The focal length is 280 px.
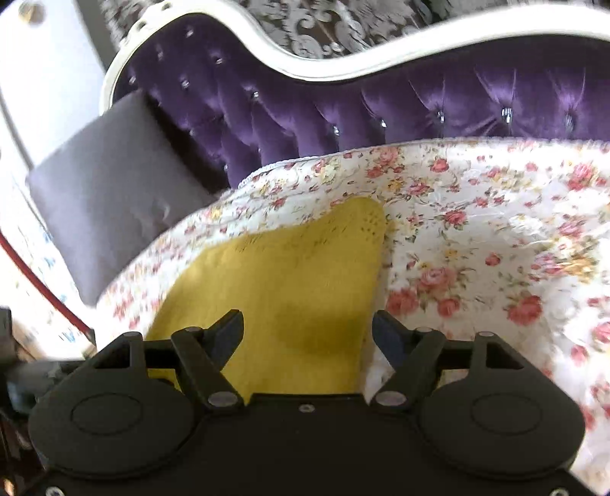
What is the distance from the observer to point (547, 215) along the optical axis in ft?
0.579

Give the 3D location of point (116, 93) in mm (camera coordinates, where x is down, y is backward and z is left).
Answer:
(-408, -530, 500)

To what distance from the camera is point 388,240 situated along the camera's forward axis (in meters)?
0.238

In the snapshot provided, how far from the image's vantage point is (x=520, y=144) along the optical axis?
24.1cm

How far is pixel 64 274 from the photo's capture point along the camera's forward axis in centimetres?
86.8

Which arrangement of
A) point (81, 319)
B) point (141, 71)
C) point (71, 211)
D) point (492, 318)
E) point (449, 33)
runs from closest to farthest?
point (492, 318) < point (449, 33) < point (71, 211) < point (141, 71) < point (81, 319)

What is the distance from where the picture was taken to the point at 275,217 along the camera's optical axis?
37.3cm

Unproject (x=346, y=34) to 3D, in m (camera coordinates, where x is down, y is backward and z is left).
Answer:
(-0.374, -0.387, -0.065)

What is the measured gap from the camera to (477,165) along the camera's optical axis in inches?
10.63

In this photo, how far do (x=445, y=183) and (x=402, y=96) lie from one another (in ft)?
0.534

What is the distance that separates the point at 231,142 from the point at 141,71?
0.325 meters

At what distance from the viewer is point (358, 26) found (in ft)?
1.223

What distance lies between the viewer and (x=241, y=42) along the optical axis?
17.96 inches

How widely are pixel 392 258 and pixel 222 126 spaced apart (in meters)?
0.506

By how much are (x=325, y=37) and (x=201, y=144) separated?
1.187ft

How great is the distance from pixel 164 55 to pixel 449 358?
2.433 feet

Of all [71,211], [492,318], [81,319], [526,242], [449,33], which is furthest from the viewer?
[81,319]

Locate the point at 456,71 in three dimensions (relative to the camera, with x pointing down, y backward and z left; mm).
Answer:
(-225, -270, -187)

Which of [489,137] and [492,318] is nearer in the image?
[492,318]

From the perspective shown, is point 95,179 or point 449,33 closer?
point 449,33

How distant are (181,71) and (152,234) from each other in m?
0.370

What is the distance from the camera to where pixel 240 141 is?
0.566 m

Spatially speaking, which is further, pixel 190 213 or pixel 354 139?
pixel 190 213
